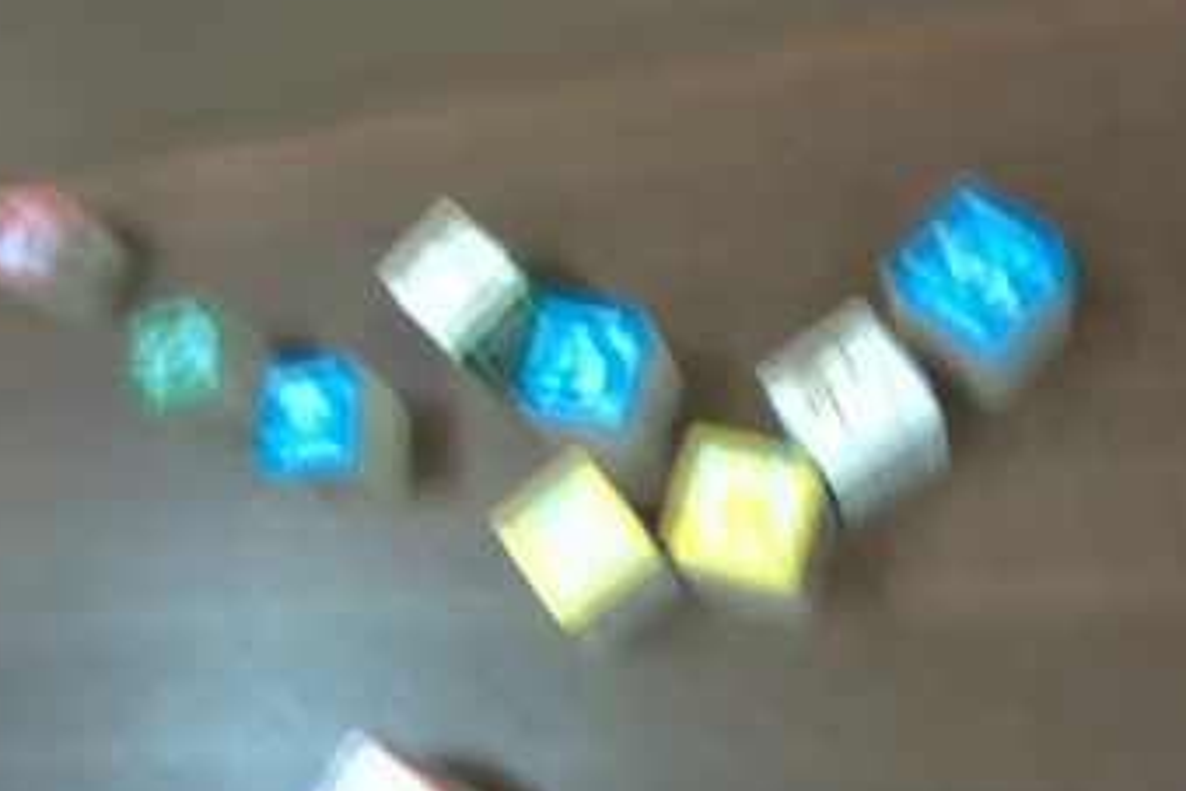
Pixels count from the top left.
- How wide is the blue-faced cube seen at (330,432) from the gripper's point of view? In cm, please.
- 4.3 cm
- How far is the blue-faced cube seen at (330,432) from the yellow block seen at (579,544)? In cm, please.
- 8.0 cm
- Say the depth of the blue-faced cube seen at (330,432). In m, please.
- 0.309 m
